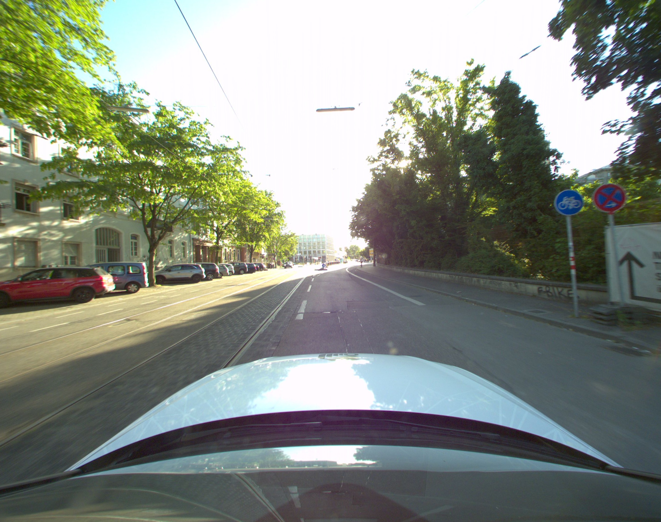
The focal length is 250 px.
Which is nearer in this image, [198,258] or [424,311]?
[424,311]

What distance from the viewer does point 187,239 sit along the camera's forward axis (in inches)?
1218

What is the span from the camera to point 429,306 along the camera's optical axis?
26.2ft

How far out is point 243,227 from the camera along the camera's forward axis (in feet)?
121

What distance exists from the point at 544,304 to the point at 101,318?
13.7 m

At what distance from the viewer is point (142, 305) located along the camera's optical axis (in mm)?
10220

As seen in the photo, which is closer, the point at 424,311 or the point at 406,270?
the point at 424,311

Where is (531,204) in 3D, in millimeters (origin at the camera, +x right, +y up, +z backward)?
(7423, 2039, -9333)

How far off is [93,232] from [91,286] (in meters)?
10.1

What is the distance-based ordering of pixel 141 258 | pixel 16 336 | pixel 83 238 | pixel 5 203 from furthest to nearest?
pixel 141 258 → pixel 83 238 → pixel 5 203 → pixel 16 336

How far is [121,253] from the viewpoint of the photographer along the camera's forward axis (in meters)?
20.7

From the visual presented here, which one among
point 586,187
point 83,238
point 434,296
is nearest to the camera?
point 586,187

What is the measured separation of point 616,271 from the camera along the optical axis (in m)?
5.43

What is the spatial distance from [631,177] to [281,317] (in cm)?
1013

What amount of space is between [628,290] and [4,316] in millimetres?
18301

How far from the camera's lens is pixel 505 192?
10.8 metres

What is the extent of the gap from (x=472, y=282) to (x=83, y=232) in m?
25.1

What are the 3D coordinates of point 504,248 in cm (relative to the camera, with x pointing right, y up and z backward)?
(842, 54, -1233)

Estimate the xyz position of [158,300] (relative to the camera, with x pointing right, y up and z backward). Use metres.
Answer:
(-8.30, -1.91, -11.62)

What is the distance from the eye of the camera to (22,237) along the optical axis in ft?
45.1

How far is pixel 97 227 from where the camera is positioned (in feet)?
60.4

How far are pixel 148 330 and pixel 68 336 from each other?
1791mm
